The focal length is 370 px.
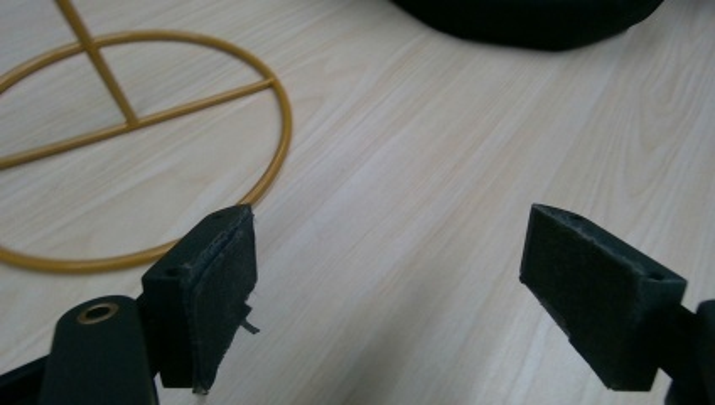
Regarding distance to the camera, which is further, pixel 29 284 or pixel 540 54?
pixel 540 54

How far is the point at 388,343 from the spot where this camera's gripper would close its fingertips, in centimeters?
5.6

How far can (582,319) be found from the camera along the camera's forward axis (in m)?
0.08

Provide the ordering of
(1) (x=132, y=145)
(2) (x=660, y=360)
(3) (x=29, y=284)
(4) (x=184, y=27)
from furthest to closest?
(4) (x=184, y=27) → (1) (x=132, y=145) → (3) (x=29, y=284) → (2) (x=660, y=360)

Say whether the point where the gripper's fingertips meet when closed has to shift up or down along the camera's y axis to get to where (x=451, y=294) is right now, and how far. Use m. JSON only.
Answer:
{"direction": "down", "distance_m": 0.032}

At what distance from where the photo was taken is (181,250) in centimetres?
7.1

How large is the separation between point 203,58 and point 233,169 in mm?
90

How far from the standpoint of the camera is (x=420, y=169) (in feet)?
0.63

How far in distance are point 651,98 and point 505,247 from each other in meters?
0.18

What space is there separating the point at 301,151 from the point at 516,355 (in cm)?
13.7

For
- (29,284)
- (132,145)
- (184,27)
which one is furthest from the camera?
(184,27)

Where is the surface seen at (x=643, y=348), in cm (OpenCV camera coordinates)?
(5.2, 2.6, 6.6)

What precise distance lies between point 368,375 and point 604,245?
0.10 meters

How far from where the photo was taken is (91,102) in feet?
0.64

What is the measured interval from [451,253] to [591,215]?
82 mm

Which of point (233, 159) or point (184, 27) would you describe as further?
point (184, 27)

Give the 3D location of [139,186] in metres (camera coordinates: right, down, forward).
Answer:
(-0.102, -0.008, 0.171)

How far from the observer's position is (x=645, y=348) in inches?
2.58

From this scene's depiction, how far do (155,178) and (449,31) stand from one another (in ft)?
0.72

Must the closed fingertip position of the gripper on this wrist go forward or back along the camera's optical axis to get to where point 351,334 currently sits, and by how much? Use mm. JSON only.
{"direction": "forward", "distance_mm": 30}

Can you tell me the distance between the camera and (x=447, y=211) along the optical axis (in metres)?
0.18

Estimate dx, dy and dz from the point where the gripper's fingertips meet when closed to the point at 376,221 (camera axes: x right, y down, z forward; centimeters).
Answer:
(-0.1, 0.2, 6.0)

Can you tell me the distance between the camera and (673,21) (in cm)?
31.2

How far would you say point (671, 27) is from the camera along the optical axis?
12.02 inches

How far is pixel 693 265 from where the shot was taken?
177 mm

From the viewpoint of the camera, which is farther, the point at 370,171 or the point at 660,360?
the point at 370,171

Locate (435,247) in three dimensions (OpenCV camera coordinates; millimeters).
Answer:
(36, 20, 169)
